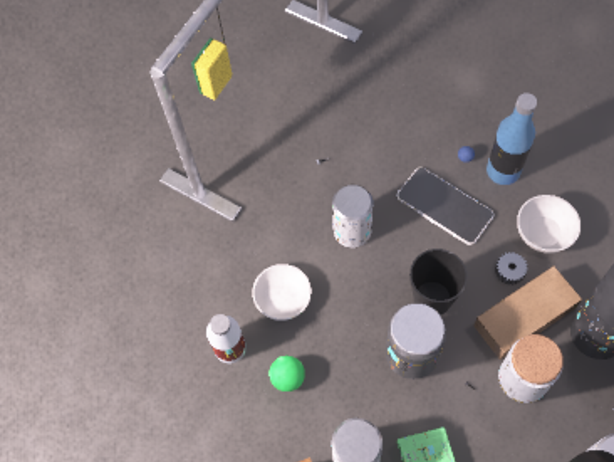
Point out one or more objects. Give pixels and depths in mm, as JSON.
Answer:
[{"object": "can", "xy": [356, 449], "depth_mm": 1295}]

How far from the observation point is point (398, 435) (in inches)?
55.48

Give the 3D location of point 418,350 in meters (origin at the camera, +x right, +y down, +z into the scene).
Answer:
(0.164, 0.175, 1.319)

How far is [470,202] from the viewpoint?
1.554 metres

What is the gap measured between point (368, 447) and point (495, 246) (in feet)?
1.435

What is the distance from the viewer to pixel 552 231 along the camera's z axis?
1531mm

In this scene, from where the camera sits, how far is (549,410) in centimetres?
141.5

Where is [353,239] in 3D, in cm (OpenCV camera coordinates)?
(7.8, 1.4, 149.9)

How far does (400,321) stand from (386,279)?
0.183m

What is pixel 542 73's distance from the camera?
65.43 inches

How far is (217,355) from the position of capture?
1445 millimetres

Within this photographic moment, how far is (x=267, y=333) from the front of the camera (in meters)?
1.484

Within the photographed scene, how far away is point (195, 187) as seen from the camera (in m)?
1.533
